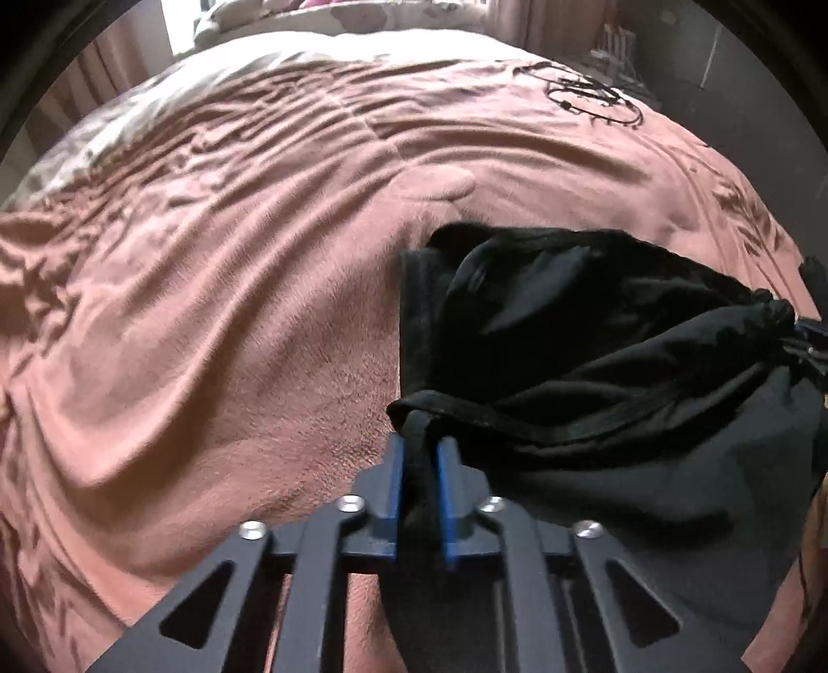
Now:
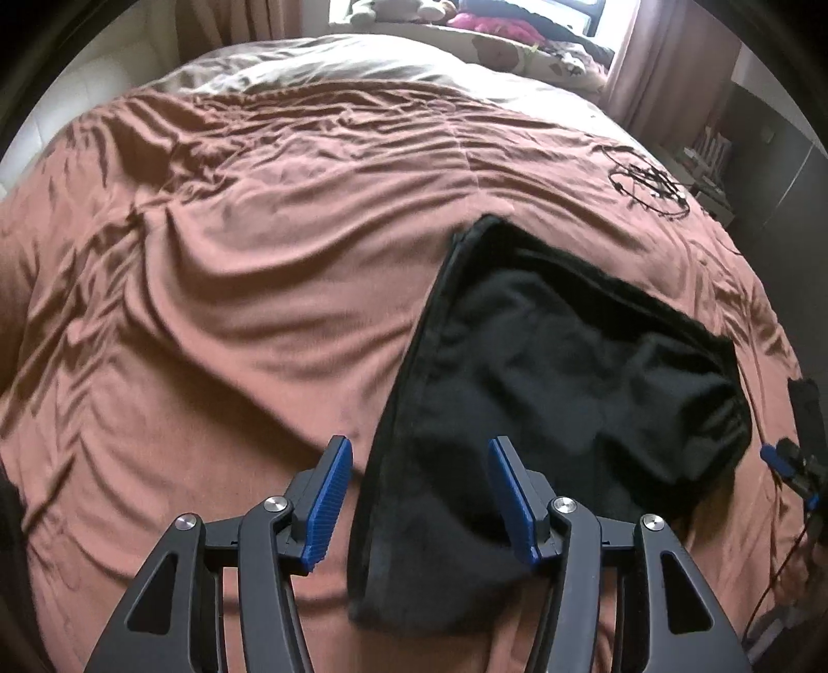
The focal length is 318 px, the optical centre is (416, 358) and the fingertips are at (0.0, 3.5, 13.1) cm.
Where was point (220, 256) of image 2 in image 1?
[82, 448]
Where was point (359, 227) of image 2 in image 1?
[234, 312]
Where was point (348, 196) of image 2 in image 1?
[208, 260]
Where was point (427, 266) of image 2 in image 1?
[376, 347]
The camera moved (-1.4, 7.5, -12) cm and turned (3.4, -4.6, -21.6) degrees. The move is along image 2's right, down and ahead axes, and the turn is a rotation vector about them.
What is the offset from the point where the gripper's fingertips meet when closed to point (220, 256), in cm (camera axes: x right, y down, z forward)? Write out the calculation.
Same point in image 1: (82, 448)
Lens distortion: too large to triangulate
Depth by eye ~ 22.9 cm
Right of the camera ~ -17.2 cm
Down from the camera ~ -9.0 cm
Offset = (right, down, depth) - fingertips = (-17.2, -9.0, 22.9) - (0.0, 3.5, 13.1) = (-17.2, -12.5, 9.8) cm
Between the fingers? no
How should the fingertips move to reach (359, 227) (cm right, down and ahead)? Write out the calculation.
Same point in image 1: (234, 312)
Lens distortion: too large to triangulate
Depth by eye ~ 26.1 cm
Right of the camera ~ -5.0 cm
Down from the camera ~ -11.7 cm
Offset = (right, down, depth) - fingertips = (-5.0, -11.7, 26.1) - (0.0, 3.5, 13.1) = (-5.0, -15.2, 13.0) cm
Between the fingers? no
